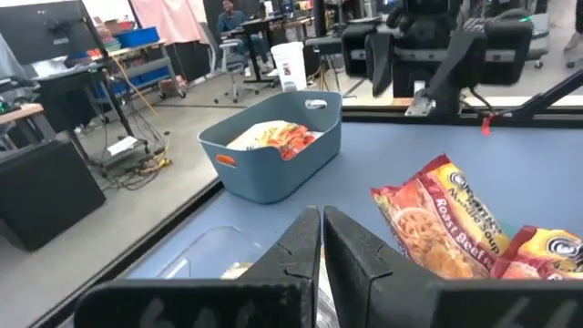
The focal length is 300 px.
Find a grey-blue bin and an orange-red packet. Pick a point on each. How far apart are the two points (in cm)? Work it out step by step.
Grey-blue bin: at (264, 178), depth ≈ 48.4 cm
Orange-red packet: at (446, 230), depth ≈ 26.5 cm
Offset in the image plane ≈ 19.0 cm
Depth offset = 48.4 − 26.5 = 21.9 cm
Distance = √(offset in the image plane² + depth offset²) = √(19.0² + 21.9²) = 29.0 cm
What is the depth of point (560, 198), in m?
0.401
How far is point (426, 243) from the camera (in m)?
0.263
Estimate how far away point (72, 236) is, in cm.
208.5
